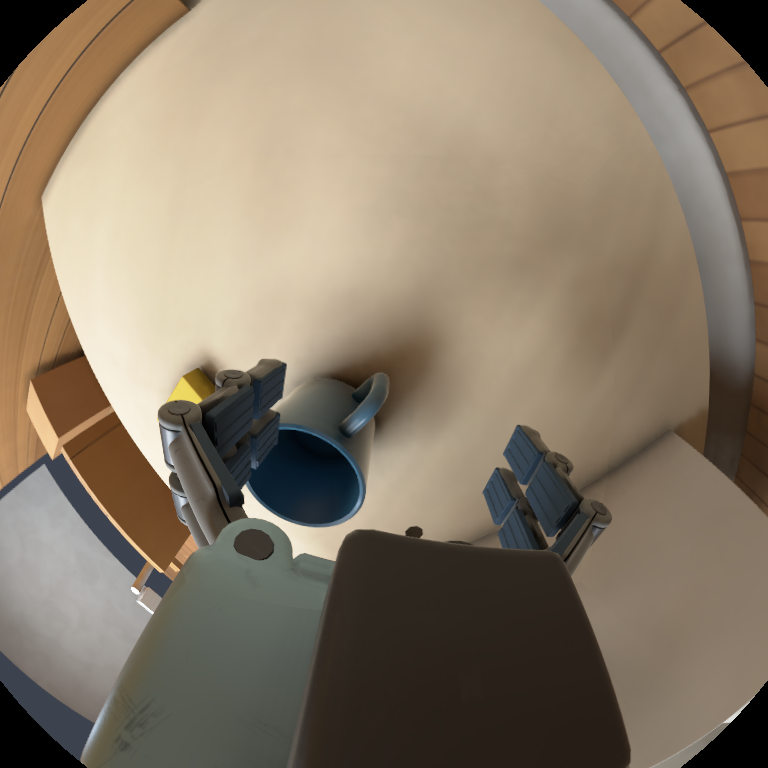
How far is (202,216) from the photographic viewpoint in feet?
0.667

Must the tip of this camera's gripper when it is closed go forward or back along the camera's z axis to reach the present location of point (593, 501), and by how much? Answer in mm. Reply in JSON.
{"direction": "back", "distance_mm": 64}

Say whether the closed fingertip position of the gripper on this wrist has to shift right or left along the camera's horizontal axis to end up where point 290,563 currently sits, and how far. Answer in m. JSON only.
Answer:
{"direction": "left", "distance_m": 0.022}

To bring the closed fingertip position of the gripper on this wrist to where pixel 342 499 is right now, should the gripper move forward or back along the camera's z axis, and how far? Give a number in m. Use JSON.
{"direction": "forward", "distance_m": 0.065}

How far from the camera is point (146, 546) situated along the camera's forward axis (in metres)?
0.544

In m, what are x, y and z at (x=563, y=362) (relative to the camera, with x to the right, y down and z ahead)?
(0.163, -0.020, 0.231)

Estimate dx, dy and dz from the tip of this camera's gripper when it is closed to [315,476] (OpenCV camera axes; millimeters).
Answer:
(-66, 56, 100)

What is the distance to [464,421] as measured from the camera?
257 mm

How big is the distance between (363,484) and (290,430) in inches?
4.65

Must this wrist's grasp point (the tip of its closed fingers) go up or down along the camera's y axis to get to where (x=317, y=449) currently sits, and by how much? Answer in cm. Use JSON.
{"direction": "down", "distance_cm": 3.6}

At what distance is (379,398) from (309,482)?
0.116 metres

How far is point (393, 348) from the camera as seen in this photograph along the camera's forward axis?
0.781 feet

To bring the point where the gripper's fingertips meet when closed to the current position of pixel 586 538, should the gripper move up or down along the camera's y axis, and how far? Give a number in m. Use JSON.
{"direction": "down", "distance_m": 0.024}

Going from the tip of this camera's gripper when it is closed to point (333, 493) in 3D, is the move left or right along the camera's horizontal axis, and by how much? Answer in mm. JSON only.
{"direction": "left", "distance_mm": 47}

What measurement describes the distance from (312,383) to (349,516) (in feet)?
0.360

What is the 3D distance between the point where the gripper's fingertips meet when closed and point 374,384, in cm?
5.0

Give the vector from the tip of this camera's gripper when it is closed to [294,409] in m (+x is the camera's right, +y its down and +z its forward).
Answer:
(-0.064, -0.010, 0.038)

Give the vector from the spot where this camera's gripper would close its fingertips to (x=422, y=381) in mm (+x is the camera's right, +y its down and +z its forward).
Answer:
(27, -29, 99)

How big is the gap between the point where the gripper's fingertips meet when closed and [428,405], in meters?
0.112

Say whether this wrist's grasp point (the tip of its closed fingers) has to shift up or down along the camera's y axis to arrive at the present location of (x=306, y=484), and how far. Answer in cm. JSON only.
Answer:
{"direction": "down", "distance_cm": 6.0}
